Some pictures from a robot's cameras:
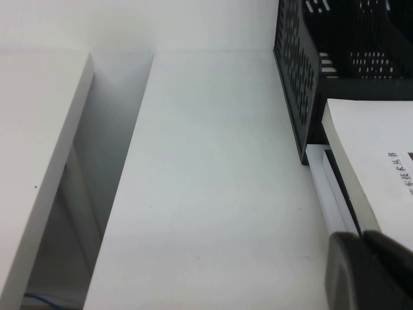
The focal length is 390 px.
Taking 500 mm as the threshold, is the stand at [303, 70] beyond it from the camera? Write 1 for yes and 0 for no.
0
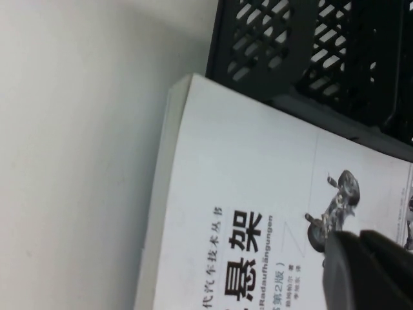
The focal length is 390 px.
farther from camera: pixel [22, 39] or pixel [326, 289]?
pixel [22, 39]
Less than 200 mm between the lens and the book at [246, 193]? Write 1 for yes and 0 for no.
0
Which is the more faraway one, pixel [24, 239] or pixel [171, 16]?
pixel [171, 16]
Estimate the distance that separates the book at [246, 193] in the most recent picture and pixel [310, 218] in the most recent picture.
65 mm
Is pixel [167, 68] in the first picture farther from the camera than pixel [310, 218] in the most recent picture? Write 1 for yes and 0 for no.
1
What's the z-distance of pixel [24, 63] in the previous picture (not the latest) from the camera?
592 mm
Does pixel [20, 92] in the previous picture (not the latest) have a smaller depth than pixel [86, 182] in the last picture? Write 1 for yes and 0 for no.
0
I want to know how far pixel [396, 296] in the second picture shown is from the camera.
76 mm
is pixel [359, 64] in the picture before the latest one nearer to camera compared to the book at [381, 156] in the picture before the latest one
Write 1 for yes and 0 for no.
0
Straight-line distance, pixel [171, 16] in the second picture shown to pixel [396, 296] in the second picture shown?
307 mm
